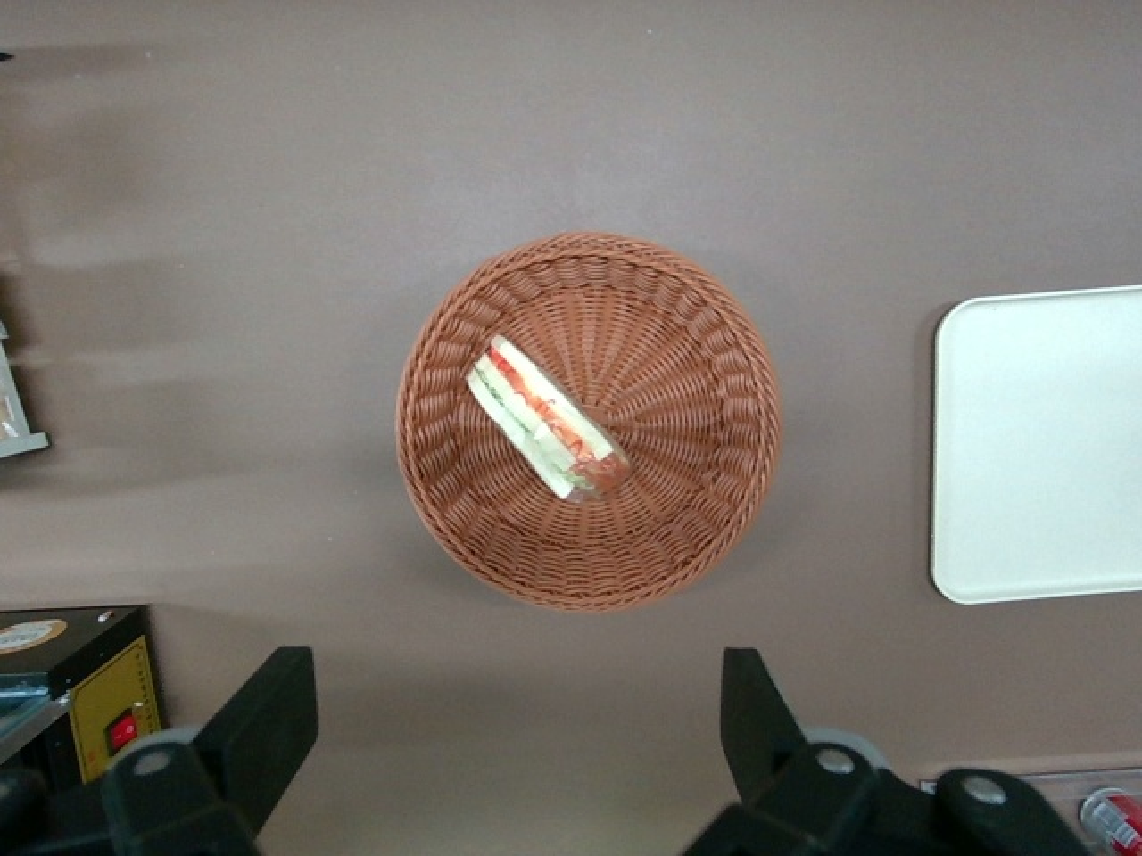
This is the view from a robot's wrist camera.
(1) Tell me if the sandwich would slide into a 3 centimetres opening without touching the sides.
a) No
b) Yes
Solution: a
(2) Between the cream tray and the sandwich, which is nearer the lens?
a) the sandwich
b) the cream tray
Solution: a
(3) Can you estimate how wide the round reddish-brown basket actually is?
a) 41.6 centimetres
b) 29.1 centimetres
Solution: b
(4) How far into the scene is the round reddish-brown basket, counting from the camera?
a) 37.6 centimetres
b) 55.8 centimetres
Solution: b
